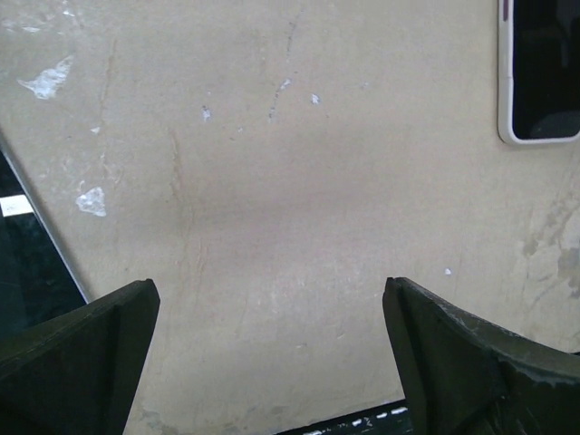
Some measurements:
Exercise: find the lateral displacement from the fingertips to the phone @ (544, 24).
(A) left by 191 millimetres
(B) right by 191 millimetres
(B) right by 191 millimetres
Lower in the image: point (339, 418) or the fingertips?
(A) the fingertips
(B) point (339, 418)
(B) point (339, 418)
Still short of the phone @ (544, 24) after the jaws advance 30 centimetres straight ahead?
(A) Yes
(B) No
(B) No
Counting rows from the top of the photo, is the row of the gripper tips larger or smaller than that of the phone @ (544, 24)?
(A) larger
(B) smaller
(A) larger
